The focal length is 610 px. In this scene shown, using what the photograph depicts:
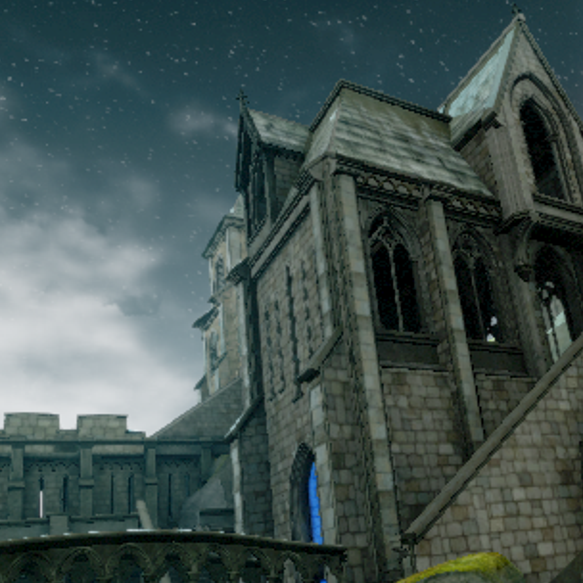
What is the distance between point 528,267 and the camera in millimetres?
20172

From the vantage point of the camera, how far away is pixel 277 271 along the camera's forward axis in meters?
22.4

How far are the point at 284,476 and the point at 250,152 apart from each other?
519 inches

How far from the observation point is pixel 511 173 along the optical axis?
21251mm

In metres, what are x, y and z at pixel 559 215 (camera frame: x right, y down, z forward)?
(9.66, -2.68, 21.41)

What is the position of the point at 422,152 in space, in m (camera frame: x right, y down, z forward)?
(4.88, -4.89, 22.61)

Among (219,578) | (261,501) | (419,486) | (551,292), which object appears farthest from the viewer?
(551,292)

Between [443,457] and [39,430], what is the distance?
70.0 ft

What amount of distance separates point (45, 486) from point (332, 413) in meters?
19.6

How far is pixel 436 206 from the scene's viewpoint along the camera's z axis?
776 inches

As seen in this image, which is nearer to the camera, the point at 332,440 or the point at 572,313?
the point at 332,440

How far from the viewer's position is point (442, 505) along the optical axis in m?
12.5

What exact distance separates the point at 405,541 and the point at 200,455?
2204 cm

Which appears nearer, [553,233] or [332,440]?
[332,440]

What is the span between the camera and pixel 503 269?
20674mm

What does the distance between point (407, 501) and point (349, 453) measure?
1983 mm

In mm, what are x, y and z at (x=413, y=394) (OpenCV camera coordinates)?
(3431, 2880, 16518)

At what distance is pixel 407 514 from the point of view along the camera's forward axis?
48.4 ft

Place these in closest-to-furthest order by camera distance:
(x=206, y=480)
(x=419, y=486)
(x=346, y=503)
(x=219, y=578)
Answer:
1. (x=219, y=578)
2. (x=346, y=503)
3. (x=419, y=486)
4. (x=206, y=480)

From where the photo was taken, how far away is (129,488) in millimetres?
30965

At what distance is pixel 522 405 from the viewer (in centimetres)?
1487

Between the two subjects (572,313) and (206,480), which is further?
(206,480)

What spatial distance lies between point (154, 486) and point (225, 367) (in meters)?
11.3
